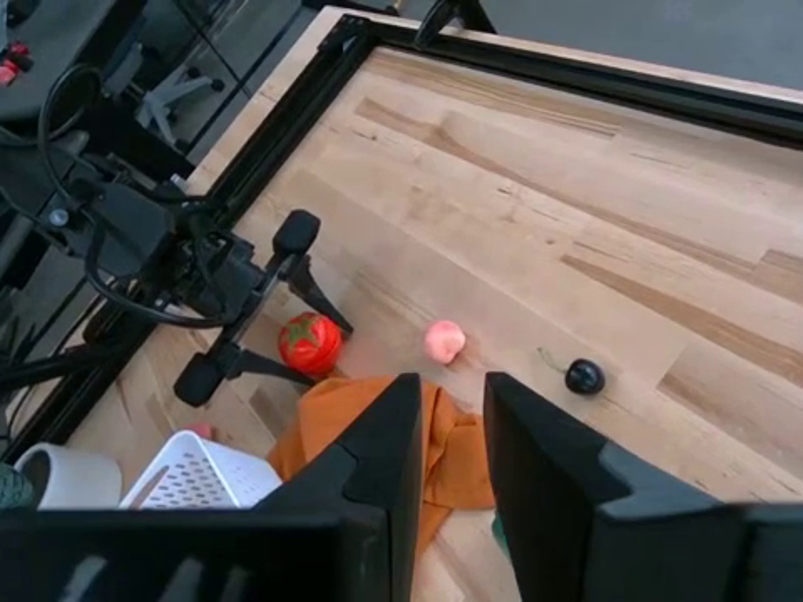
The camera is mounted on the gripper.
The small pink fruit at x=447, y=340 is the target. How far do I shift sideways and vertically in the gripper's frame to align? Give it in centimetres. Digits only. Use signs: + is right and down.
(2.0, 11.9)
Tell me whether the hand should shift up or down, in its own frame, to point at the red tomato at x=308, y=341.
down
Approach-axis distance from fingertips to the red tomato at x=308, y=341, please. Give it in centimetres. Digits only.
32.9
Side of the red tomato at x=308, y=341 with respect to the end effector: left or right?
left
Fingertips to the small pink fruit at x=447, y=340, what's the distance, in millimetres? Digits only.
309
